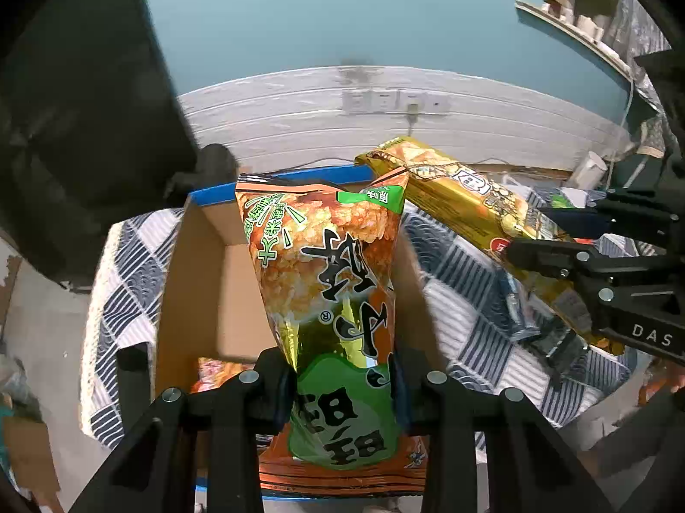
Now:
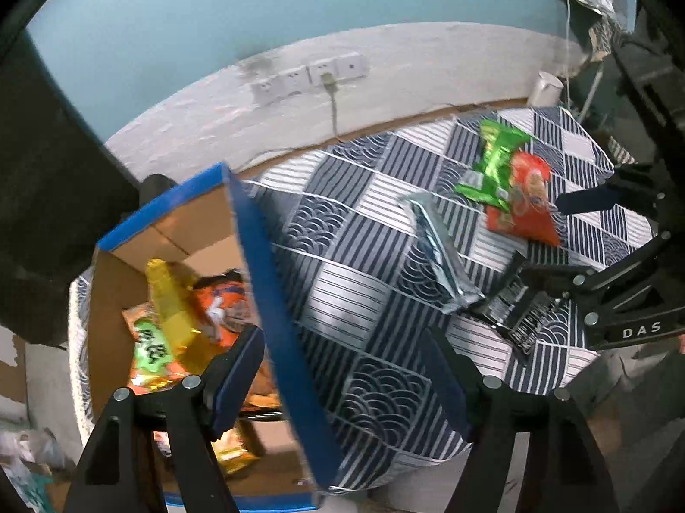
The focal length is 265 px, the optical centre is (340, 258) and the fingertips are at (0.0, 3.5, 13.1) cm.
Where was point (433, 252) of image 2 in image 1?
[510, 292]
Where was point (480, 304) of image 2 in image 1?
[536, 339]
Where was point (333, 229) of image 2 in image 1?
[437, 252]
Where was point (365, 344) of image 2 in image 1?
[458, 354]
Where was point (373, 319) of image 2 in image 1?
[465, 335]
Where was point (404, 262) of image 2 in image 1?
[488, 294]
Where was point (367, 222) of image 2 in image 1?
[464, 255]
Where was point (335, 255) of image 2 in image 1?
[441, 275]
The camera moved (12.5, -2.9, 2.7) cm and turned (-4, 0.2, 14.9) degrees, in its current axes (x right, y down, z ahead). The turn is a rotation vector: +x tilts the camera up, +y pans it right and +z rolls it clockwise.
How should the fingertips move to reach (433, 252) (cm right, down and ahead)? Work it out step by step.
Match in image 1: (510, 292)
Lens distortion: too large to triangulate
Depth by eye ≈ 26.6 cm
Right of the camera ≈ 9.7 cm
Down from the camera ≈ -0.7 cm
From the fingertips = (right, down, depth) - fingertips = (9.7, -0.7, 26.6) - (0.0, 3.5, 13.1) = (9.7, -4.2, 13.5) cm
Between the fingers? no
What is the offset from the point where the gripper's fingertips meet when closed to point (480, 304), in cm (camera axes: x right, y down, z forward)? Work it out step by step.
Match in image 1: (536, 339)
Lens distortion: too large to triangulate
Depth by eye ≈ 23.4 cm
Right of the camera ≈ 13.9 cm
Down from the camera ≈ 4.6 cm
From the fingertips = (right, down, depth) - fingertips = (13.9, 4.6, 23.4) - (0.0, 3.5, 13.1) = (13.9, 1.1, 10.3) cm
Between the fingers? no
